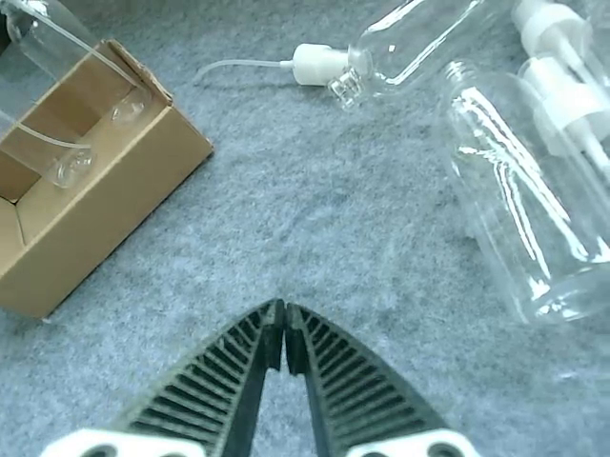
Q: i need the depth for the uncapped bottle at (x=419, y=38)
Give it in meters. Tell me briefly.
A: That's 0.239 m.
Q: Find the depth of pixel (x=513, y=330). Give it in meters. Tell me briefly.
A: Estimated at 0.151 m.
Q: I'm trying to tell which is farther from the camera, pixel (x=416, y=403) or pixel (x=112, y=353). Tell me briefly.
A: Pixel (x=112, y=353) is the more distant one.
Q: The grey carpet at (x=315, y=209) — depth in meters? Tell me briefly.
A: 0.215 m, roughly.
